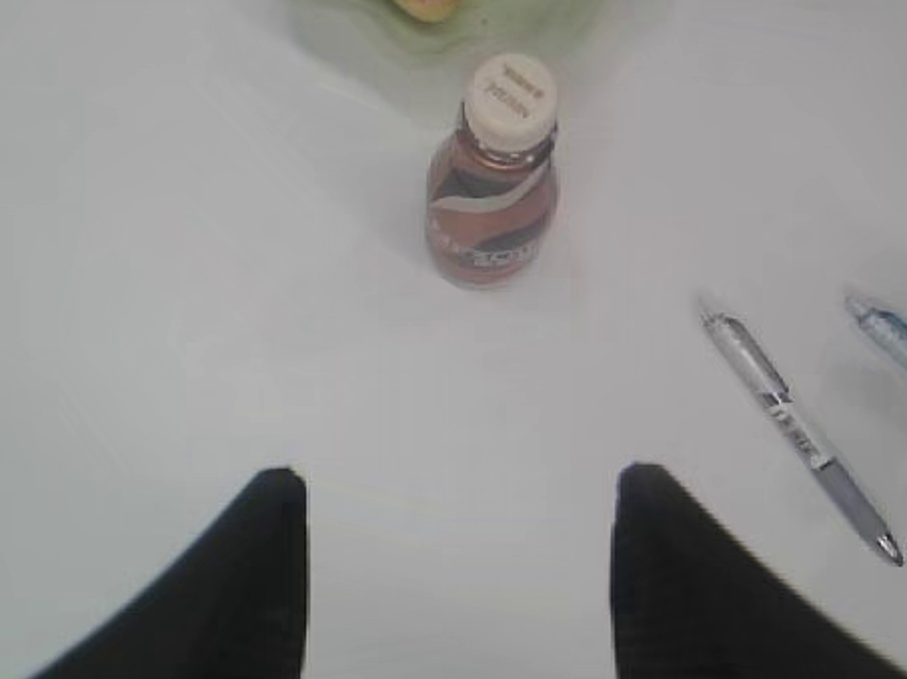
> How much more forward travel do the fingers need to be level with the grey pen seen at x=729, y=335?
About 333 mm
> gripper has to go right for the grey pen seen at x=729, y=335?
Yes
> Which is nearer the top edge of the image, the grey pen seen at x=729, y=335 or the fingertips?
The grey pen seen at x=729, y=335
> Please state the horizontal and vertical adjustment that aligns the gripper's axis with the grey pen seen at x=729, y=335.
133 mm right, then 123 mm down
